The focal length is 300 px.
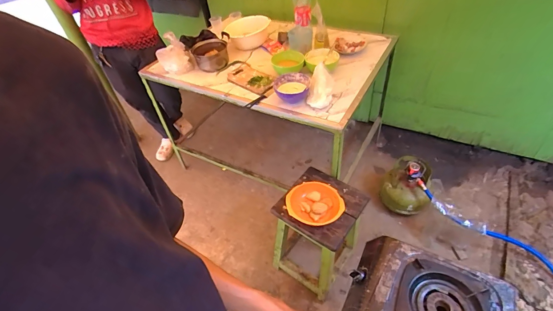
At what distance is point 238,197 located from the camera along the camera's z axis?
182.0cm

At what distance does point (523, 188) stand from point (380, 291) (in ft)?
4.77

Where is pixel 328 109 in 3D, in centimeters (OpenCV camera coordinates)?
(20.7, -18.0, 118.5)

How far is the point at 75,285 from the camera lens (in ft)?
0.64

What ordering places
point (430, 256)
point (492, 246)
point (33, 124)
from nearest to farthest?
point (33, 124) → point (430, 256) → point (492, 246)

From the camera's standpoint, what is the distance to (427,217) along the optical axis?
5.048 ft

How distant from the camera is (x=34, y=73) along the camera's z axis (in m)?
0.19

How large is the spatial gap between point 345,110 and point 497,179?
1203 millimetres

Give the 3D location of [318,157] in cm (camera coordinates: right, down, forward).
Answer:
(28.2, 1.4, 203.3)

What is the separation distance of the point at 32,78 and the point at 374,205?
67.08 inches

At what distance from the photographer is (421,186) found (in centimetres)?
146.4

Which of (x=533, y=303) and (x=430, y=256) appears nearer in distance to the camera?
(x=430, y=256)

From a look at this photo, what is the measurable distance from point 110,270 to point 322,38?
4.393 ft

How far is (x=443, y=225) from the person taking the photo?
148.8 cm

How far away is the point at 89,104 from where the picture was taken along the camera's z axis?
226mm

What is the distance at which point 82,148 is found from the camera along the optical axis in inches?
8.55

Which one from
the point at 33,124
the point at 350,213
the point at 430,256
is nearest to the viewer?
the point at 33,124

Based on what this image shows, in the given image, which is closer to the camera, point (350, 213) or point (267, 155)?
point (350, 213)

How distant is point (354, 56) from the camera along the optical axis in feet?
4.81

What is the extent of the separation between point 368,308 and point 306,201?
0.47 metres

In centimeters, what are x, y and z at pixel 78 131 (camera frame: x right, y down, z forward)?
(-14.3, -1.8, 21.7)

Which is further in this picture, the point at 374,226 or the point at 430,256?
the point at 374,226

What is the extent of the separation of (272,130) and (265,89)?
91.8cm
